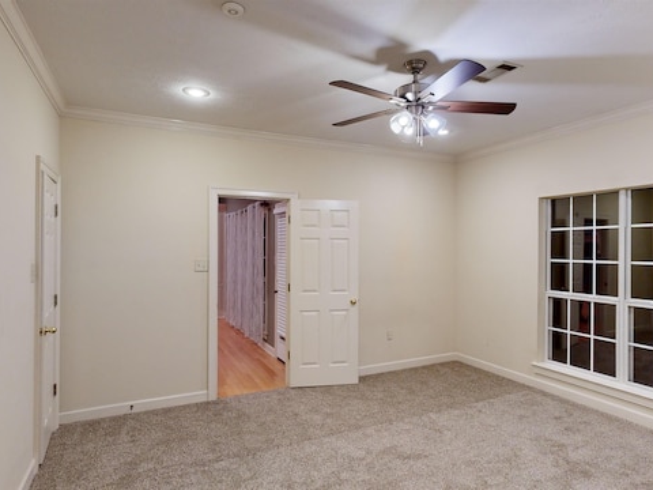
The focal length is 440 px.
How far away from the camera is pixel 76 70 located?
9.52ft

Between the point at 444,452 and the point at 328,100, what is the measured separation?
2738mm

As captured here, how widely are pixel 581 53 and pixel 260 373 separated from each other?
13.8 ft

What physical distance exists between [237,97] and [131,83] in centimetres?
74

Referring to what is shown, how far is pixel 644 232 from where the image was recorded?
360 cm

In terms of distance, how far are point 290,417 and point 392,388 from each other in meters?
1.19

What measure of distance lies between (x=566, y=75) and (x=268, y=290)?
453cm

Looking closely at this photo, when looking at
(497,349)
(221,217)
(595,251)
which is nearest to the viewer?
(595,251)

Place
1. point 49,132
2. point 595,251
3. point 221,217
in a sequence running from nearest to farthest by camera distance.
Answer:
point 49,132 → point 595,251 → point 221,217

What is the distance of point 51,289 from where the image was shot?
329 cm

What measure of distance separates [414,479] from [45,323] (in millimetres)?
2657

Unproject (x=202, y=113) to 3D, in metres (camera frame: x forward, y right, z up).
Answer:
(3.78, -1.06, 1.13)

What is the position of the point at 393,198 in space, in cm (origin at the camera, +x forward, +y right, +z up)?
(502, 78, 54)

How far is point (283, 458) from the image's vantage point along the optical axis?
3.00m

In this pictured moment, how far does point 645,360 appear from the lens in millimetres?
3602

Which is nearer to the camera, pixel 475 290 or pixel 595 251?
pixel 595 251

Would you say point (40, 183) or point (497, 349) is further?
point (497, 349)

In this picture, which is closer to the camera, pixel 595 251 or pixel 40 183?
pixel 40 183

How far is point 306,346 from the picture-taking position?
448 cm

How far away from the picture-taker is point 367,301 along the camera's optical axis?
192 inches

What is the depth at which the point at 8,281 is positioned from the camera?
89.8 inches

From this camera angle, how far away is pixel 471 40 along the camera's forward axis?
2443mm

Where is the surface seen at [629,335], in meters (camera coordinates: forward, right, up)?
(3.68, 2.62, -0.78)
